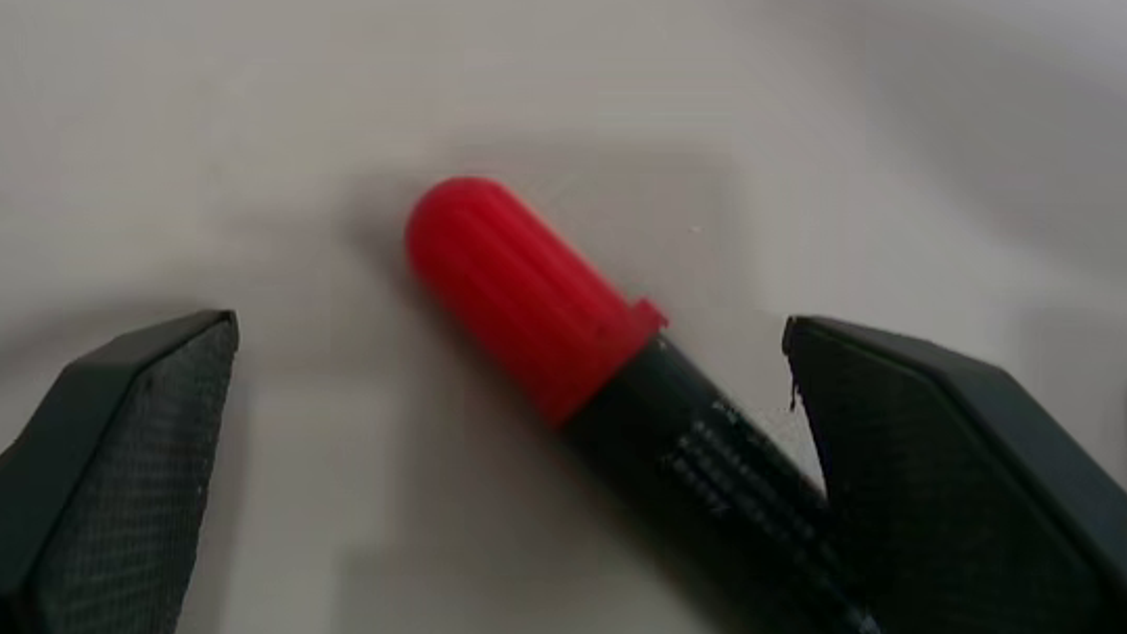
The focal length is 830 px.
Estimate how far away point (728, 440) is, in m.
0.09
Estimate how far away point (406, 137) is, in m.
0.12
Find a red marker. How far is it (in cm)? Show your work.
Location: (601, 369)
Opposite edges: (639, 516), (748, 418)
Apparent span = sqrt((748 - 639)^2 + (516 - 418)^2) = 147 px
Real span ≈ 1.7 cm
Distance = focal length * real span / apparent span = 830 * 1.7 / 147 = 9.6 cm
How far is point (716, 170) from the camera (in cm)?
11.9
